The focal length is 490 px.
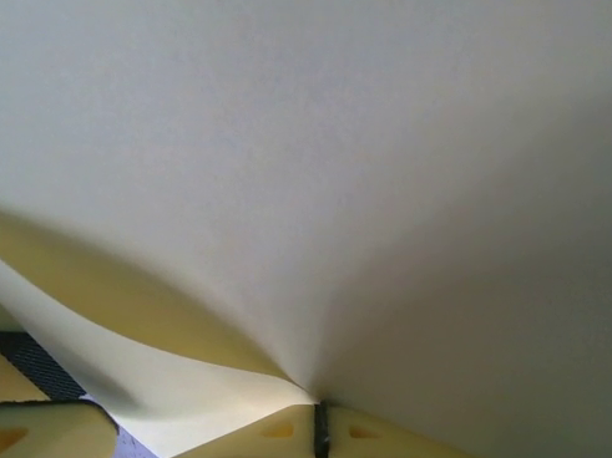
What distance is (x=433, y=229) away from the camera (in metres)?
0.061

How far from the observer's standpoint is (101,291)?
0.335 ft

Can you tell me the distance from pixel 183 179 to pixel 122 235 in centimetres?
2.0

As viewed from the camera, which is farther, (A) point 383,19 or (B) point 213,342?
(B) point 213,342

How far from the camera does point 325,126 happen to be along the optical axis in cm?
6.8

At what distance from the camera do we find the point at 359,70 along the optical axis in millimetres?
63

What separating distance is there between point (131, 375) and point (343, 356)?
53mm

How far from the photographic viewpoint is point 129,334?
10.1cm

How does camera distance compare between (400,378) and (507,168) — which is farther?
(400,378)

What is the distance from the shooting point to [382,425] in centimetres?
7.8

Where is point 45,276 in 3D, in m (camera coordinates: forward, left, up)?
(0.101, 0.054, -0.010)

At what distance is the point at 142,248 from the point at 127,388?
0.035 meters

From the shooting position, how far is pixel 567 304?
5.1 cm

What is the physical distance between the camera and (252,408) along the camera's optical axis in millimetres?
106

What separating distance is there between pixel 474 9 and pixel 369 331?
46 mm

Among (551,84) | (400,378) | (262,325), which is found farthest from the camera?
(262,325)

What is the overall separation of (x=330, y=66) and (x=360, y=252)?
0.085ft

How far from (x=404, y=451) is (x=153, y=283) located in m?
0.060

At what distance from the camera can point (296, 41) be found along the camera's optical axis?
69 millimetres

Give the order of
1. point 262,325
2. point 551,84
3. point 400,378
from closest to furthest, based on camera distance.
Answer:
1. point 551,84
2. point 400,378
3. point 262,325

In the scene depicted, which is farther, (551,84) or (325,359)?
(325,359)

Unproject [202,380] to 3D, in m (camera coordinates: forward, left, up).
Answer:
(0.105, 0.022, -0.033)

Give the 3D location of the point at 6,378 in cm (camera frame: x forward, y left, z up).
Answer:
(10.3, 6.4, -3.2)
